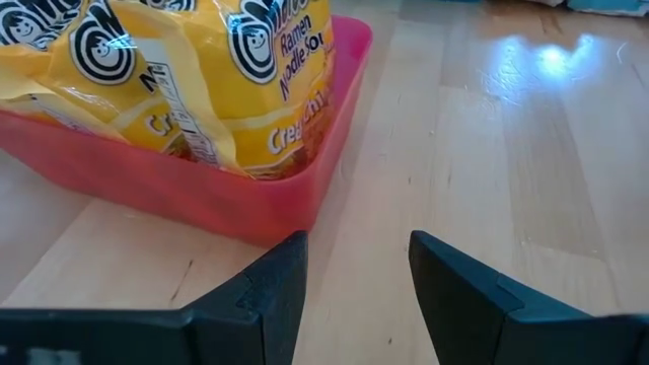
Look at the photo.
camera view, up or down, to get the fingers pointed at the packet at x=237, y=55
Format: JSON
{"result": "up"}

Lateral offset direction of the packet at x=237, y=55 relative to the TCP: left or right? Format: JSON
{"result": "left"}

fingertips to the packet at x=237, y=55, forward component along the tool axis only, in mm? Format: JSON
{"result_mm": 6}

